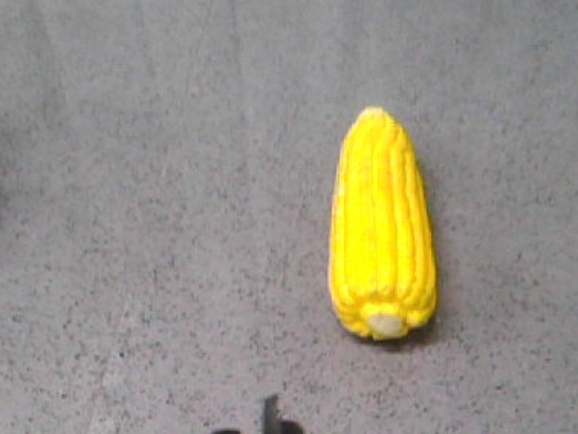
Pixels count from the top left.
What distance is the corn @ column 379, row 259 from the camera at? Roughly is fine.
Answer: Approx. 36 centimeters
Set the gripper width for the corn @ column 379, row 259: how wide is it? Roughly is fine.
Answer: Approx. 5 centimeters
